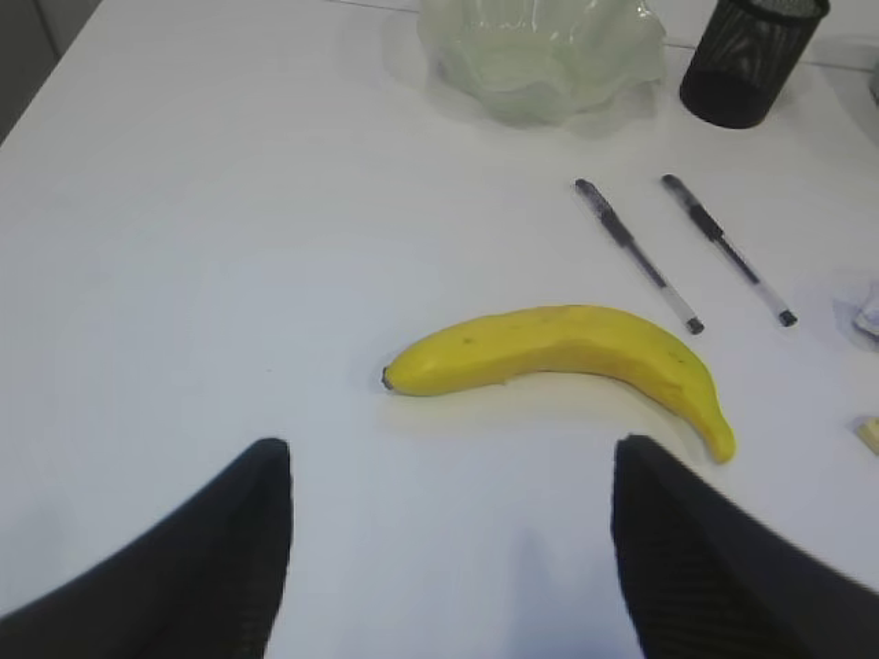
Which side of the pen at 609,218 is its far side from the gripper, right or left, as the camera sees it? Return JSON. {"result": "right"}
To slide the yellow eraser at 868,431 until it touches the pen at 609,218, which way, left or right, must the yellow eraser at 868,431 be pushed as seen in the image? Return JSON. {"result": "left"}
If I tell someone standing where the camera is to look left of the banana at 563,339 to find the yellow eraser at 868,431, is that correct advice? Return JSON. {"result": "no"}
